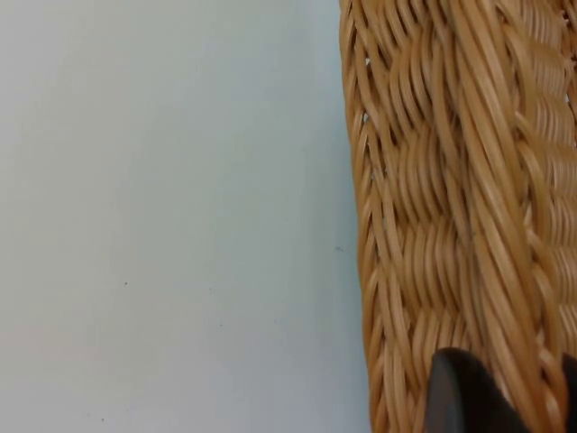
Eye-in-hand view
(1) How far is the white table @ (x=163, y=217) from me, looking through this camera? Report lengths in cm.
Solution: 28.8 centimeters
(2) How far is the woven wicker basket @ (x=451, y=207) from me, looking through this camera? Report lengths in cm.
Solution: 13.6 centimeters
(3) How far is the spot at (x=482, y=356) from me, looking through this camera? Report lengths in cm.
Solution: 11.6 centimeters
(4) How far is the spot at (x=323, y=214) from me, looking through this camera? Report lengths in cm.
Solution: 36.0 centimeters
